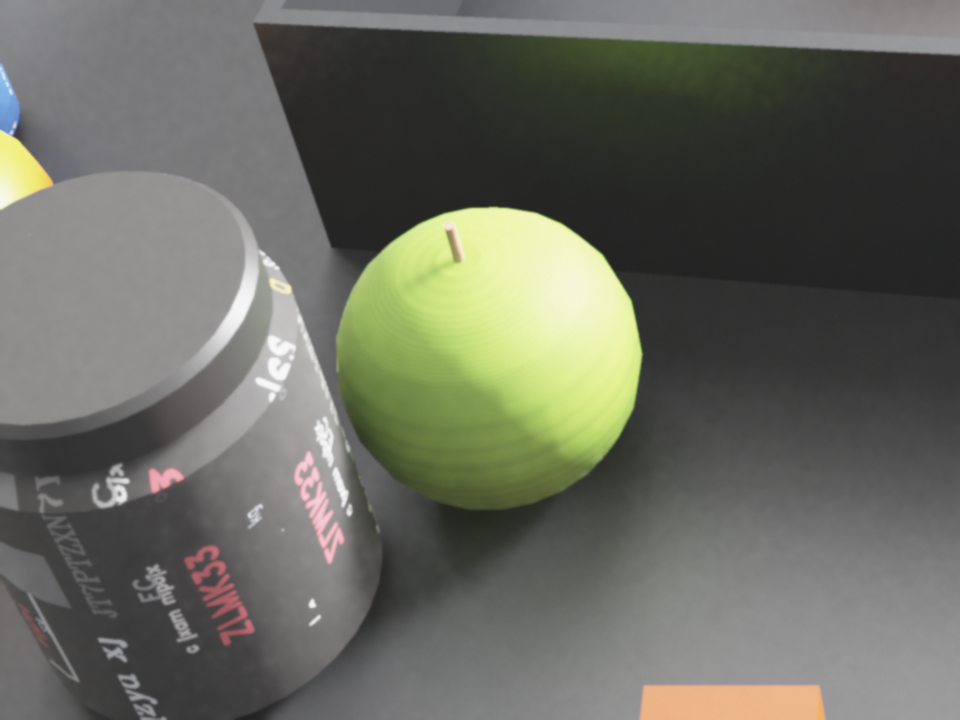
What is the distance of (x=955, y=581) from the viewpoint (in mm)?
491

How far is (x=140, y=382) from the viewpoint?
0.437 metres

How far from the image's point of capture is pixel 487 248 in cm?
49.8

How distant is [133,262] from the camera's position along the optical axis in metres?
0.461

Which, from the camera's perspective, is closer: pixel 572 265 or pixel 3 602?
pixel 572 265

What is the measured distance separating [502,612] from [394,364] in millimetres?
61

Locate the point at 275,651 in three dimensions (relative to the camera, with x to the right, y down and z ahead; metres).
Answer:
(-0.043, 0.061, 0.488)

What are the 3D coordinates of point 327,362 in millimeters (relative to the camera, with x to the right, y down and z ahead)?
(-38, 1, 574)

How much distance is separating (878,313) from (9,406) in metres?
0.213

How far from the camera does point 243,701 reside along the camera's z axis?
49.4cm

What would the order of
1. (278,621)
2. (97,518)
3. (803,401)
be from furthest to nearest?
(803,401) > (278,621) > (97,518)

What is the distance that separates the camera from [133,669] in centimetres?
48.3

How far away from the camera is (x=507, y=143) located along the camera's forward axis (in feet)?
1.814

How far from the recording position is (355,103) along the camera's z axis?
55.9 centimetres

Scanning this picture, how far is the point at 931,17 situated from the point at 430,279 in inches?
7.42

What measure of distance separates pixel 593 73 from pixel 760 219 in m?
0.055

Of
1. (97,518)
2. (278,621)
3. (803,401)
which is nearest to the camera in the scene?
(97,518)

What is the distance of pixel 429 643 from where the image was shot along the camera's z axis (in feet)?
1.666

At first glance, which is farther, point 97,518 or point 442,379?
point 442,379

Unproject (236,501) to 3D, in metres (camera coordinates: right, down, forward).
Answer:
(-0.048, 0.028, 0.457)

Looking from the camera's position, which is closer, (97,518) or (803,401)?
(97,518)

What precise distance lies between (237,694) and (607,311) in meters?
0.113

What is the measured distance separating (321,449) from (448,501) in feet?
0.140
